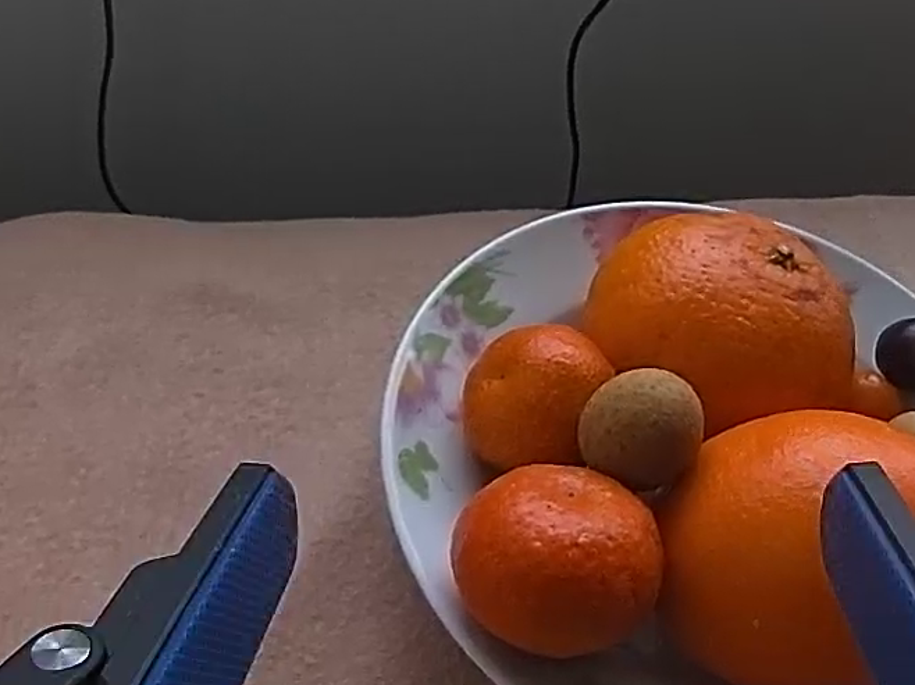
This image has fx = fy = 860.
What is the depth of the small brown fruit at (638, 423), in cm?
18.2
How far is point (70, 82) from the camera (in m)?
0.36
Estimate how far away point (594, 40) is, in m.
0.43
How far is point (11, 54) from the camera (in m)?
0.34
